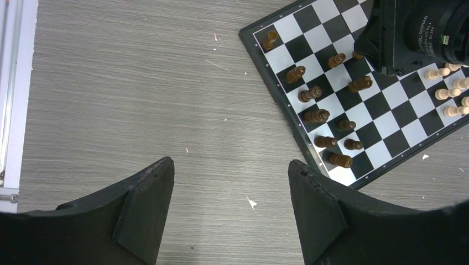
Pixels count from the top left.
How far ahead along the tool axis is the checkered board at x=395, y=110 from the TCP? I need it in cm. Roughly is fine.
17
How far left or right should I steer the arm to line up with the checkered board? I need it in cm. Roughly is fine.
24 to the right
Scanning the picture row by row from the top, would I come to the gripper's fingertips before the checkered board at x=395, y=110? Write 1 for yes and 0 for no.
0
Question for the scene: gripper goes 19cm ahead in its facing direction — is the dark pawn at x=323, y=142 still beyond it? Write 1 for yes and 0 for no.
0
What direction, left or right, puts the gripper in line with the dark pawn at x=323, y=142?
right
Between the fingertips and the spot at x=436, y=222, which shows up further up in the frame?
the fingertips
